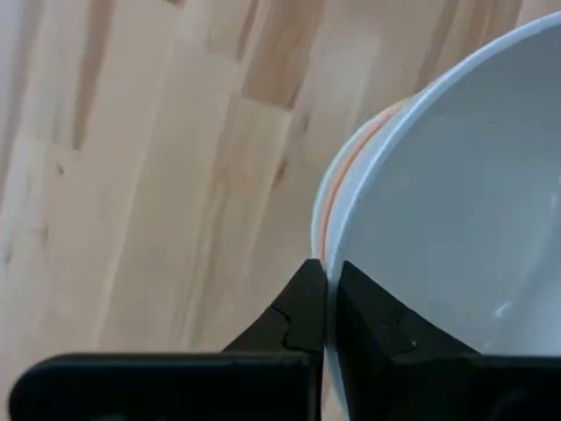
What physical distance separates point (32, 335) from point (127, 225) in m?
0.109

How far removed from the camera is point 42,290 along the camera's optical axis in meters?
0.278

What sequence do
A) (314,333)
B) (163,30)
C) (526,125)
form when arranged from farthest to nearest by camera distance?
(163,30), (526,125), (314,333)

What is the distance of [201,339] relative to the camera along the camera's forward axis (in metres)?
0.283

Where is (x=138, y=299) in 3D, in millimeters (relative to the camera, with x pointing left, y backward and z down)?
(103, -279, 65)

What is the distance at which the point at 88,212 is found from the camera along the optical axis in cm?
27.2

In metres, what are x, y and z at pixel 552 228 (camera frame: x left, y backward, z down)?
(-0.096, -0.128, 0.006)

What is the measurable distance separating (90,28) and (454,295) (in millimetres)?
274

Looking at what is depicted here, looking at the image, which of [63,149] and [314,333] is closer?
[314,333]

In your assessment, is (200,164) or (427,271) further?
(200,164)

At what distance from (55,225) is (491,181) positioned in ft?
0.901

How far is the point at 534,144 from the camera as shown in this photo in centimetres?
11.8

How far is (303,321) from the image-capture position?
0.070 m

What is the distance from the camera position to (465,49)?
0.261 metres

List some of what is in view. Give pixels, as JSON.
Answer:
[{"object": "top white bowl", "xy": [334, 239]}]

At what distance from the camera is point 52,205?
27.2cm

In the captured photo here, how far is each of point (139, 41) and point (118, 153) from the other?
77mm

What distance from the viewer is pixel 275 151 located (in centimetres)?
26.8
